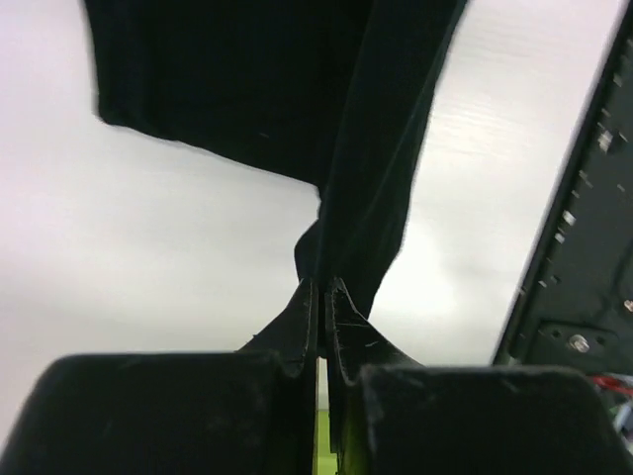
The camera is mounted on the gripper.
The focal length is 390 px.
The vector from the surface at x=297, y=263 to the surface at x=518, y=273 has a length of 20.0 cm.
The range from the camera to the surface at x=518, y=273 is 34.4 cm.
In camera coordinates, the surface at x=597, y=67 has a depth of 28.0 cm.
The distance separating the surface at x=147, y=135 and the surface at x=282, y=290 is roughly 18.1 cm.
